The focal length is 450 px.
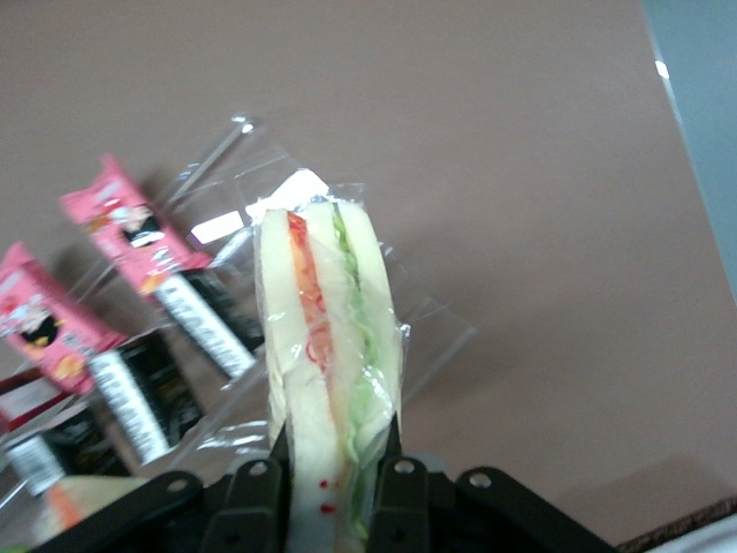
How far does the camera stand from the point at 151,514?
9.3 cm

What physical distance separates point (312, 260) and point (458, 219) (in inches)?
11.75

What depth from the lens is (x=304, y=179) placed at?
0.41m

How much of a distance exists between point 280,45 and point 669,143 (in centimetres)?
37.9

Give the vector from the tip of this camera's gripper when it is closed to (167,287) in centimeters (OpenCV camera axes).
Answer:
(-11.6, -4.7, 11.5)

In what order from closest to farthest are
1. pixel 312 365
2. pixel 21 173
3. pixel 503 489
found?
pixel 503 489 → pixel 312 365 → pixel 21 173

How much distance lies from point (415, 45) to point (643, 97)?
0.729 ft

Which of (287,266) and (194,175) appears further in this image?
(194,175)

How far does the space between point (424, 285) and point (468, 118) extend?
6.37 inches

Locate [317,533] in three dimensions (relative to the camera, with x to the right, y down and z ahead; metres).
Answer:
(-0.014, 0.064, 0.109)

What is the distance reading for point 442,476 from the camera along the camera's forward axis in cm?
10.9

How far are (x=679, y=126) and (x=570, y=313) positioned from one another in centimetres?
20.8

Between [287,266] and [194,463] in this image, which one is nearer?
[287,266]

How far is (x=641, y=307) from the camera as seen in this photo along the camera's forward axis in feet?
1.40

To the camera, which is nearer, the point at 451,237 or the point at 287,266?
the point at 287,266

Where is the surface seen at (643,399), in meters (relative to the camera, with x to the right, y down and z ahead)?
(0.265, 0.120, 0.433)

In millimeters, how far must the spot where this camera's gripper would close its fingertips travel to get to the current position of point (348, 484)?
40

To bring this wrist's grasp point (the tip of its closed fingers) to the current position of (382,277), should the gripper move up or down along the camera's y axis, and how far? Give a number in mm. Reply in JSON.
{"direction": "up", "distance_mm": 53}

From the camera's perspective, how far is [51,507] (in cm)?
25.6

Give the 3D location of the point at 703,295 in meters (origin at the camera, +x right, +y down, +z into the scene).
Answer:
(0.322, 0.018, 0.429)

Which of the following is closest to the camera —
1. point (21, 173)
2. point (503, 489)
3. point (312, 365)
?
point (503, 489)

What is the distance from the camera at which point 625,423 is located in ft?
1.42

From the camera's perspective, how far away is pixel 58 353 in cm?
34.6

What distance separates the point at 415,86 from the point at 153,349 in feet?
1.03

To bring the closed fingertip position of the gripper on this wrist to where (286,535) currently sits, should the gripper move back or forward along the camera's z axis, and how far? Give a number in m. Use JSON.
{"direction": "back", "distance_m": 0.046}

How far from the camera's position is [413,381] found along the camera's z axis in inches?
16.72

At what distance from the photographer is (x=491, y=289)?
0.42m
